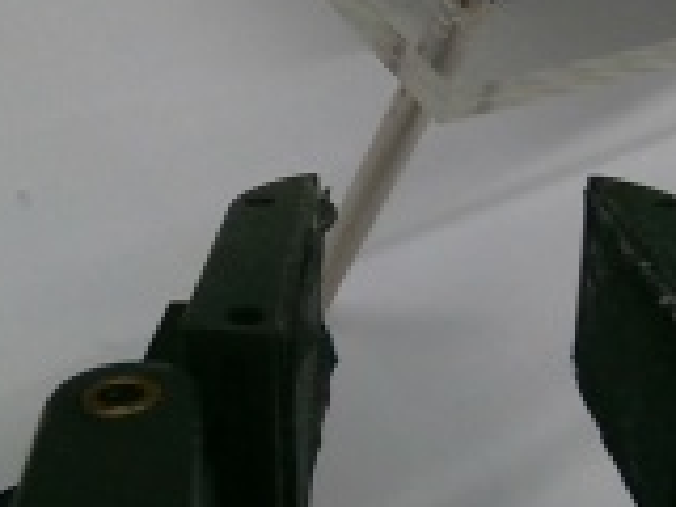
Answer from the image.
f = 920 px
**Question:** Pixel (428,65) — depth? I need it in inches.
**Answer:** Approx. 4.5 in.

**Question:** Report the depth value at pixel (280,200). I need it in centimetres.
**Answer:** Approx. 9.9 cm.

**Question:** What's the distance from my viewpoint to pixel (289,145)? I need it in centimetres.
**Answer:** Approx. 18.5 cm.

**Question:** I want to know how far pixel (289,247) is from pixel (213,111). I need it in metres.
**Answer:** Approx. 0.104 m.

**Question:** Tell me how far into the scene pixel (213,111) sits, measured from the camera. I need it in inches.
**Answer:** Approx. 7.4 in.

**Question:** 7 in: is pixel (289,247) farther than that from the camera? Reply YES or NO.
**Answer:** NO.

